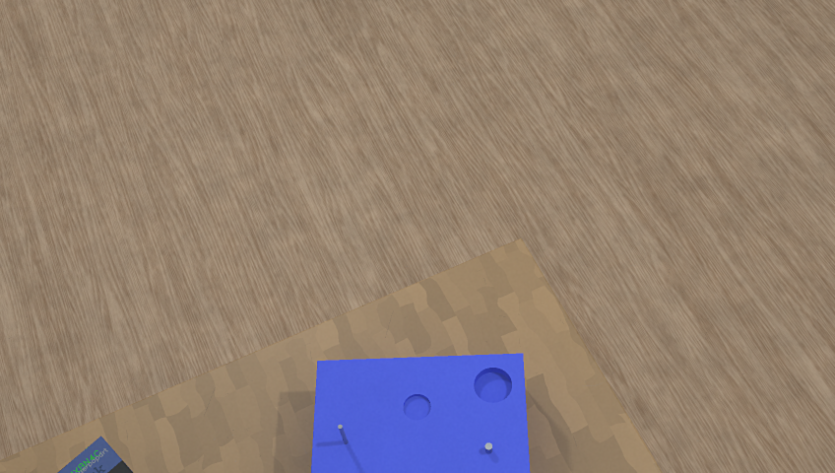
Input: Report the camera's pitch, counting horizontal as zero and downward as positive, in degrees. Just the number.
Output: 57
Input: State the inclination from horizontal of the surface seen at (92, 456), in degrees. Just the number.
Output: 0
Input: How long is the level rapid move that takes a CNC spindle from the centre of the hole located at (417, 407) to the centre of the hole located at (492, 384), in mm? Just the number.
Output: 77
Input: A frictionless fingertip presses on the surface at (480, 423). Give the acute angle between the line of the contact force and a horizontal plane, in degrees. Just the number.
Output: 90
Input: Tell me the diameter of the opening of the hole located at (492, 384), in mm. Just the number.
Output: 38
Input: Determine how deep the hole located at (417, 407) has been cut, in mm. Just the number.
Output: 4
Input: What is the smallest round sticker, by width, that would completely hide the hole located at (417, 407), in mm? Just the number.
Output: 27
